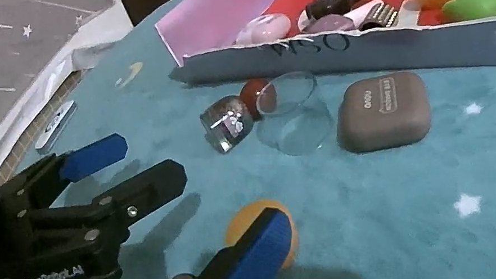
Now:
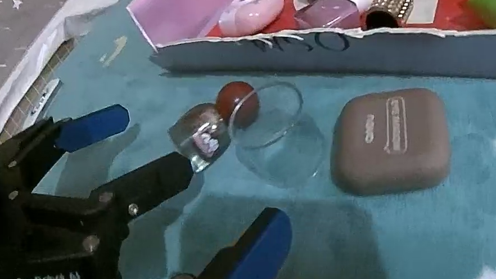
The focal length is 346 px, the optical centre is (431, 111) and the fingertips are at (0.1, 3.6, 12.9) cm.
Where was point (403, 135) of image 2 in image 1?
[393, 100]
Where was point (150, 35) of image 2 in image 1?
[175, 50]
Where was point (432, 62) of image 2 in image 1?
[414, 56]
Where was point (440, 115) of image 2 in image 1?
[421, 88]
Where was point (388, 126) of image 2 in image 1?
[382, 96]
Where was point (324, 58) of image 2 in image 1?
[328, 58]
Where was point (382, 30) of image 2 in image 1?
[374, 29]
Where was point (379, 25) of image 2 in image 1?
[372, 27]
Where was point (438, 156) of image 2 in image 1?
[421, 113]
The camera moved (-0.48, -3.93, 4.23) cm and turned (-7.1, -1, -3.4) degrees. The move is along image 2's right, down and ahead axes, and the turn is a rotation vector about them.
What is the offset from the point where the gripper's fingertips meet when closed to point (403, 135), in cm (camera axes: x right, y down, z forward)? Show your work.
Same point in image 1: (393, 100)
Lens distortion: small
Corrected for the turn = (393, 100) rotated by (7.1, 1, 3.4) degrees = (401, 55)
Parallax in y = 55 - 135 = -80 px
Pixels from centre = 55 - 111 = -56 px
Depth = (focal length × move down - pixels from centre × move ahead) / parallax = (346 × (-3.93) - (-56) × 4.23) / (-80) = (-1359.78 - (-236.88)) / (-80) = -1122.9 / (-80) = 14.0 cm
Right of the camera = (x - centre x) × depth / focal length = (403 - 431) × 14.0 / 346 = -1.1 cm
Down from the camera = (y - centre y) × depth / focal length = (135 - 111) × 14.0 / 346 = 1.0 cm
From the fingertips = (right, down, depth) - fingertips = (-1.1, 1.0, 14.0) - (0.1, 3.6, 12.9) = (-1.2, -2.6, 1.1) cm
Would closing now pinch that exact spot? no
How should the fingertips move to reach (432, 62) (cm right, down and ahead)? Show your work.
Same point in image 1: (414, 56)
Lens distortion: small
Corrected for the turn = (414, 56) rotated by (7.1, 1, 3.4) degrees = (424, 10)
Parallax in y = 10 - 62 = -52 px
Pixels from centre = 10 - 111 = -101 px
Depth = (focal length × move down - pixels from centre × move ahead) / parallax = (346 × (-3.93) - (-101) × 4.23) / (-52) = (-1359.78 - (-427.23)) / (-52) = -932.55 / (-52) = 17.9 cm
Right of the camera = (x - centre x) × depth / focal length = (432 - 431) × 17.9 / 346 = 0.1 cm
Down from the camera = (y - centre y) × depth / focal length = (62 - 111) × 17.9 / 346 = -2.5 cm
From the fingertips = (right, down, depth) - fingertips = (0.1, -2.5, 17.9) - (0.1, 3.6, 12.9) = (0.0, -6.1, 5.0) cm
Would closing now pinch that exact spot? no
